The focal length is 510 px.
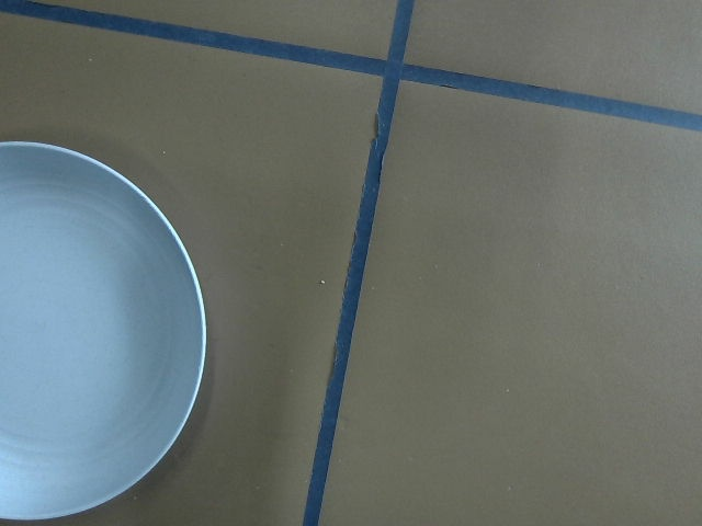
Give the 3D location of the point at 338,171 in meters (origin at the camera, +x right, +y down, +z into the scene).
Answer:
(-0.009, -0.057, 0.324)

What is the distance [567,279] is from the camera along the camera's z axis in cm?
32.4

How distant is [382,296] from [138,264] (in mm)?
155

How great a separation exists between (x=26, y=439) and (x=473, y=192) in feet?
1.06

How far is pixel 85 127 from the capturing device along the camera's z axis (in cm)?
32.6

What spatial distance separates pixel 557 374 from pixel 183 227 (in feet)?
0.85

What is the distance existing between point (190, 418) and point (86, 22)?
264mm

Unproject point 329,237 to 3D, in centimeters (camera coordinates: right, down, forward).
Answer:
(-1.5, -1.6, 32.5)

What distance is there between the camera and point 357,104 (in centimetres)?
32.2

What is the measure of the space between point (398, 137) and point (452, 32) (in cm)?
7.4

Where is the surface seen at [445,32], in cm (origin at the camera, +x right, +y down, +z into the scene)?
(5.9, -14.5, 32.0)

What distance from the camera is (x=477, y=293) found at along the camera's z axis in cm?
32.5

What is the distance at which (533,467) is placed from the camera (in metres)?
0.33

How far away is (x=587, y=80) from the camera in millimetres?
319

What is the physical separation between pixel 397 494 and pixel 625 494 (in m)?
0.15

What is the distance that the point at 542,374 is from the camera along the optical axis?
32.7cm

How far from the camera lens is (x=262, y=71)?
0.32 metres

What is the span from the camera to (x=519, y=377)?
0.33 meters
